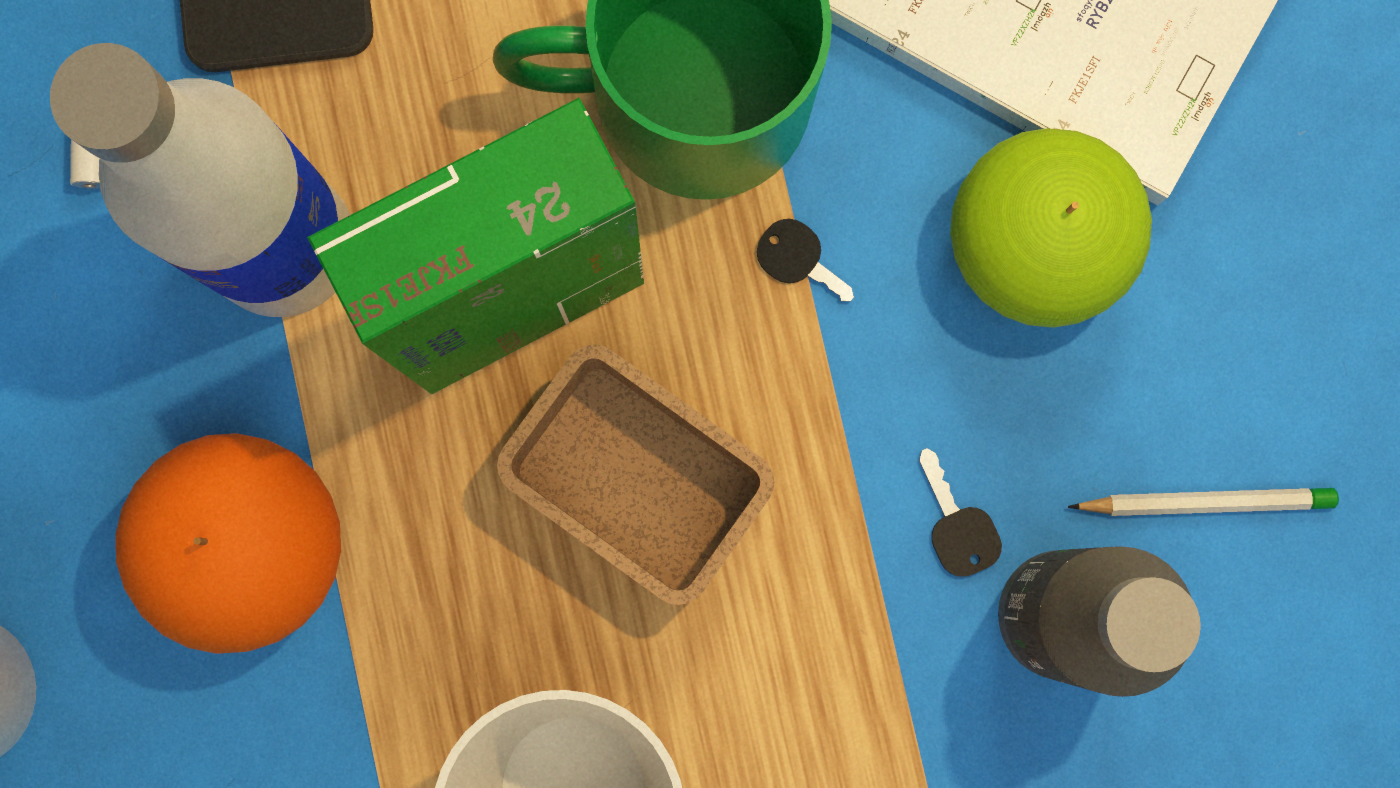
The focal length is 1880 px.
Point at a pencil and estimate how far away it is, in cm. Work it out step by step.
Location: (1213, 502)
Endpoints: (1068, 506), (1338, 497)
Span in pixels = √((1338 - 1068)² + (506 - 497)²) = 270 px
Real span ≈ 10.6 cm
Depth = focal length · real span / span in pixels = 1880 · 10.6 / 270 = 73.8 cm
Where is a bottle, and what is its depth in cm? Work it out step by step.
Location: (200, 178)
Endpoints: (152, 252), (247, 97)
Span in pixels = √((247 - 152)² + (252 - 97)²) = 182 px
Real span ≈ 5.8 cm
Depth = focal length · real span / span in pixels = 1880 · 5.8 / 182 = 59.9 cm
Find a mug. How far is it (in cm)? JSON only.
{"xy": [689, 84], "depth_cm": 75.2}
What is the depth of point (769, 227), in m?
0.747
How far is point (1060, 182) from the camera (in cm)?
68.5
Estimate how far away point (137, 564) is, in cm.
66.8
